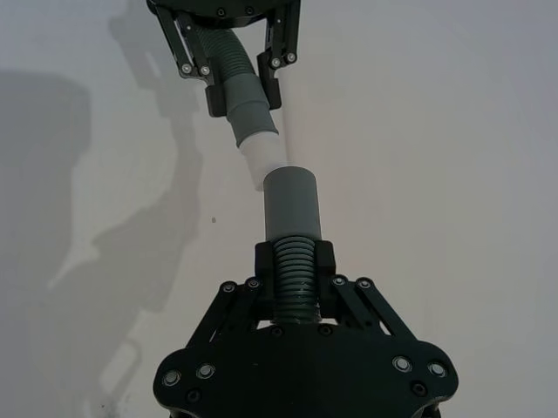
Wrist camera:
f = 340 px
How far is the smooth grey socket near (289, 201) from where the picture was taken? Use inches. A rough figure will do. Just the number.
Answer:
6
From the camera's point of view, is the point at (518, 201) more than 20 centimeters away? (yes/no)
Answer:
Yes.
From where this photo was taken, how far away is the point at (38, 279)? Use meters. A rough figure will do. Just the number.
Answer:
0.22
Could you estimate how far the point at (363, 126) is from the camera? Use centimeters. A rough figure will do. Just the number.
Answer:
45
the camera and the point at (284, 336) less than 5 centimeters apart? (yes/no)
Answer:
No.
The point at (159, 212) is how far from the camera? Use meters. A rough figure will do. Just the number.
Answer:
0.28
